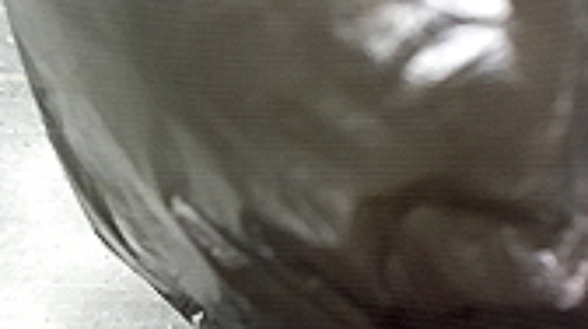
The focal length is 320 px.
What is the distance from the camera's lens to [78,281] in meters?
0.207

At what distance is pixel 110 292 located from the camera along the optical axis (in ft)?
0.711

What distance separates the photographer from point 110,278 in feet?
0.705

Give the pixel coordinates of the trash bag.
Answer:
(288, 131)

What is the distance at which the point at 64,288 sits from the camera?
0.204 m

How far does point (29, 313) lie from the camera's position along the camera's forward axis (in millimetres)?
197

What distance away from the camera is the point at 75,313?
0.209 m
